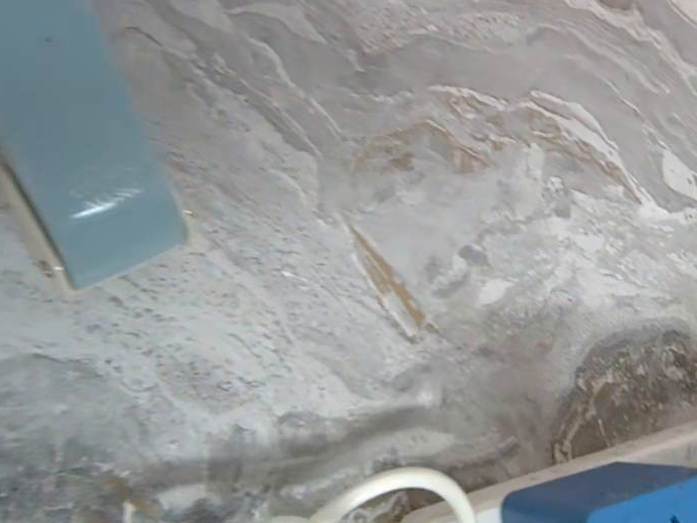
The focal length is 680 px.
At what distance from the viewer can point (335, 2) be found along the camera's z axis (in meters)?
0.31

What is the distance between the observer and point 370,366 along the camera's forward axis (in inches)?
11.26

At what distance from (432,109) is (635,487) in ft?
0.59

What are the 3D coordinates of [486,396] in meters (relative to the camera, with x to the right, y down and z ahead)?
(0.061, 0.055, 0.297)

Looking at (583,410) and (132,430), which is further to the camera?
(583,410)

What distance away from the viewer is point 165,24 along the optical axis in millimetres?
292

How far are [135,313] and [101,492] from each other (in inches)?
2.11

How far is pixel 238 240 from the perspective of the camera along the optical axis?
0.928 ft

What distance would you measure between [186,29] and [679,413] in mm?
278

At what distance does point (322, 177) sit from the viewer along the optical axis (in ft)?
0.97

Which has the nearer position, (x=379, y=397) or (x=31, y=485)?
(x=31, y=485)

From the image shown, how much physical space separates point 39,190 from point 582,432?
0.23 metres

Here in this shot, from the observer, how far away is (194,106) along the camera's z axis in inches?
11.35

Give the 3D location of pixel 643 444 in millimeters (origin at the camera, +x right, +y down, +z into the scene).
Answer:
(135, 81, 296)

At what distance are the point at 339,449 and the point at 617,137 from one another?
20.4 centimetres

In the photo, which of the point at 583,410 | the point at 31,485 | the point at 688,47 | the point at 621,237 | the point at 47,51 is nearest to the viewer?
the point at 47,51

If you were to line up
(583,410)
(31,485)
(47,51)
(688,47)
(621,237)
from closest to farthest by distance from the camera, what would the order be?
1. (47,51)
2. (31,485)
3. (583,410)
4. (621,237)
5. (688,47)

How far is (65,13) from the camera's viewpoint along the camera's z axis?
8.36 inches

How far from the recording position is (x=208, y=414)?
26.9cm

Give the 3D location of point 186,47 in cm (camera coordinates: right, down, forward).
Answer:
(-5.8, -7.8, 29.2)

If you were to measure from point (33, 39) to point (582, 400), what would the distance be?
0.794 feet

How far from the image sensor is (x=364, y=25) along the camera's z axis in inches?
12.35
